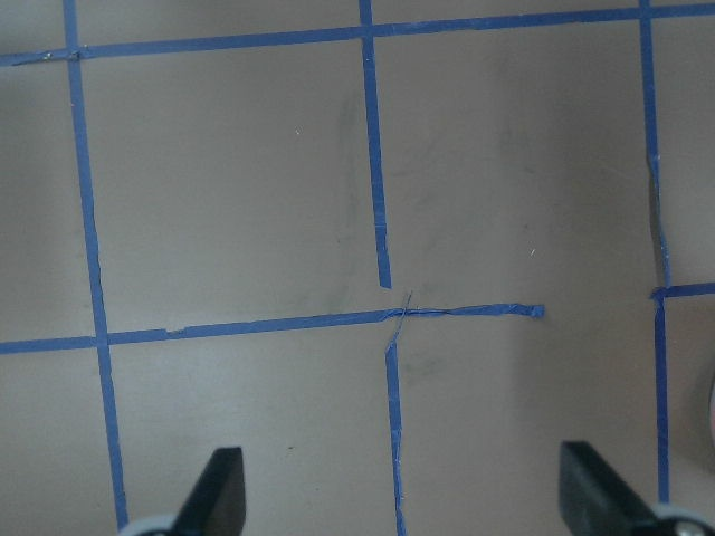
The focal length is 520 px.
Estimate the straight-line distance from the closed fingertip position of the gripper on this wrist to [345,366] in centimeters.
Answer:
28.9

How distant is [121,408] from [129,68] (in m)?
0.285

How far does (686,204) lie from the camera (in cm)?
44.6

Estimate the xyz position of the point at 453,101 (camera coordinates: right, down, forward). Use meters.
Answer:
(0.079, -0.141, 0.434)

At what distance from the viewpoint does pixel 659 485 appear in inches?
18.28

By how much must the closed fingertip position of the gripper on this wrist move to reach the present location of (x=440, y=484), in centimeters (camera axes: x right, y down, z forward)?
(6.0, 13.1, 29.7)

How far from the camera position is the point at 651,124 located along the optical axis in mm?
440

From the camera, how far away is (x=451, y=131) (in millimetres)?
436

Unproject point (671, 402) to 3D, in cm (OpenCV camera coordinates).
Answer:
(27.8, 11.8, 45.9)

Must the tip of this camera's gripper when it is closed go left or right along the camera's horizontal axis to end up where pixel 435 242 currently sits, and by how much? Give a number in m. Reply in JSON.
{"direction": "right", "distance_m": 0.053}

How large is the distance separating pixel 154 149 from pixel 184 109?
1.61 inches

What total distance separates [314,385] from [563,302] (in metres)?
0.227

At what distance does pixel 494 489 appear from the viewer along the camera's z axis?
460mm

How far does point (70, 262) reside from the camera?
434mm

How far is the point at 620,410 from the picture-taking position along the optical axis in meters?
0.458

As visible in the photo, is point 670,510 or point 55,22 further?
point 670,510

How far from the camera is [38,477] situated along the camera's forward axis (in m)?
0.446

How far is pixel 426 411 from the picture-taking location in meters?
0.453

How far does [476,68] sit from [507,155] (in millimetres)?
77

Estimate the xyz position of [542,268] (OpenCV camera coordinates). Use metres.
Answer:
(0.158, -0.001, 0.447)

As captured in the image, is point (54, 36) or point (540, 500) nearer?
point (54, 36)

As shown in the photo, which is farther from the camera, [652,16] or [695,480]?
[695,480]

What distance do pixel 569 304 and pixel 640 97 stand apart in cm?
18.5

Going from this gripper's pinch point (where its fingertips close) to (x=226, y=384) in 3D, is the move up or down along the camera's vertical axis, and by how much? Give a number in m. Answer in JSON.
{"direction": "down", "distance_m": 0.041}

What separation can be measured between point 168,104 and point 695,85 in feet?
1.457
